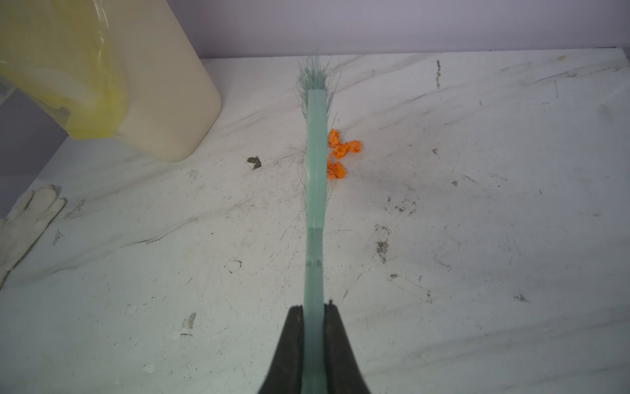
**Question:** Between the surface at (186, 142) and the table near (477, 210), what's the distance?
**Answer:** 488 millimetres

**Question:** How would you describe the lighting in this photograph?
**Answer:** The lighting is dim and diffuse, without harsh shadows.

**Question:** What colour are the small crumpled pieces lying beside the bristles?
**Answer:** The small crumpled pieces are orange.

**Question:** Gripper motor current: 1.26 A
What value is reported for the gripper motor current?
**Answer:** 1.26 A

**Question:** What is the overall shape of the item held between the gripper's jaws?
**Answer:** It is long, narrow and fairly straight.

